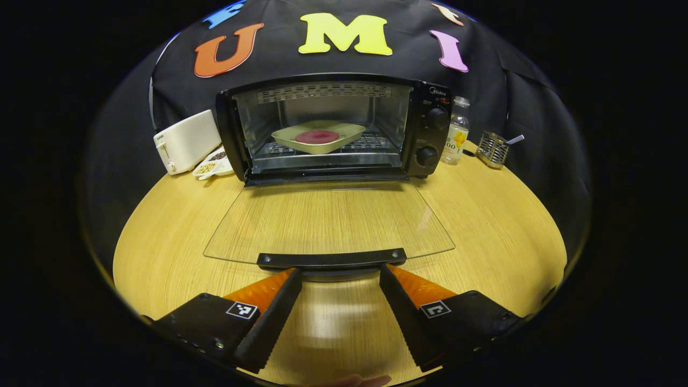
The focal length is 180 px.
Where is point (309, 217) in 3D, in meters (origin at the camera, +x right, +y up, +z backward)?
(-0.045, -0.031, -0.227)

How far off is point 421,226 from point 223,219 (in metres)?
0.29

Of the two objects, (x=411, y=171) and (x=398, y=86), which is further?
(x=411, y=171)

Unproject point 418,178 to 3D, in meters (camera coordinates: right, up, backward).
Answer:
(0.142, 0.039, -0.299)

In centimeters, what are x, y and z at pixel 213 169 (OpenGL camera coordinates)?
(-29.9, 7.4, -31.0)

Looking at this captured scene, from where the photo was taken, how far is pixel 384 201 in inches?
9.90

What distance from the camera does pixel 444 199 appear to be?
25.2cm

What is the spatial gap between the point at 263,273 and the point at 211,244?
10.0 centimetres

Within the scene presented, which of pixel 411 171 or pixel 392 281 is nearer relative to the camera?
pixel 392 281

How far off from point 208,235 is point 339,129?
0.32 m

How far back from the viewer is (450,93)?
164 mm

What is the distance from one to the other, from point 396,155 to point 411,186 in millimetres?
69

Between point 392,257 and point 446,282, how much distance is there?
0.08 meters

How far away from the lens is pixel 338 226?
0.21 m

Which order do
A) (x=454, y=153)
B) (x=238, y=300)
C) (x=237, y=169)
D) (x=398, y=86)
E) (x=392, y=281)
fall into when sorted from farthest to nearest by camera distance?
(x=454, y=153), (x=237, y=169), (x=398, y=86), (x=392, y=281), (x=238, y=300)

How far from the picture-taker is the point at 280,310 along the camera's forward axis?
3.31 inches

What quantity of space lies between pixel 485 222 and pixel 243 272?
352 millimetres

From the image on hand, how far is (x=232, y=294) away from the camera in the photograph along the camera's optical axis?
0.265 feet

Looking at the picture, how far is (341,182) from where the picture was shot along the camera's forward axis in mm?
290

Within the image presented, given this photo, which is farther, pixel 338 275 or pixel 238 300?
pixel 338 275

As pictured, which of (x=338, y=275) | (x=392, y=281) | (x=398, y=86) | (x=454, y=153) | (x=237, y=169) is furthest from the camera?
(x=454, y=153)

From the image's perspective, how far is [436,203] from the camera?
0.798 ft

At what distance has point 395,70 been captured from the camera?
45.9 centimetres
